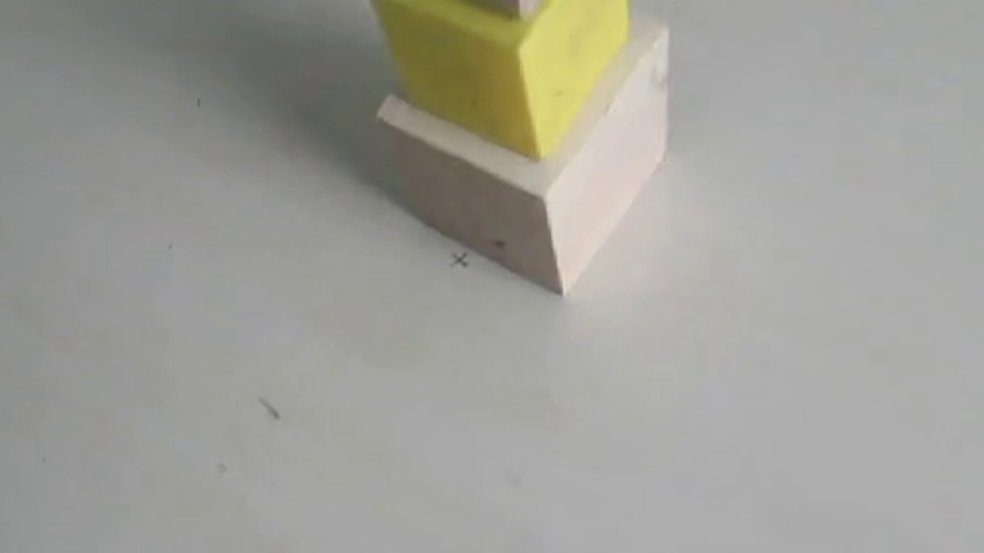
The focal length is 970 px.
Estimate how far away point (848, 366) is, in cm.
38.8
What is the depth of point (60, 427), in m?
0.452
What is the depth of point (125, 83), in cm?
51.3
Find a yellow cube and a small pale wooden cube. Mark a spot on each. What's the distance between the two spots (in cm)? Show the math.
Yellow cube: at (506, 78), depth ≈ 31.8 cm
Small pale wooden cube: at (542, 216), depth ≈ 36.6 cm
Gap across the image ≈ 3.9 cm
Depth gap = 36.6 - 31.8 = 4.8 cm
Distance = √(gap across the image² + depth gap²) = √(3.9² + 4.8²) = 6.2 cm
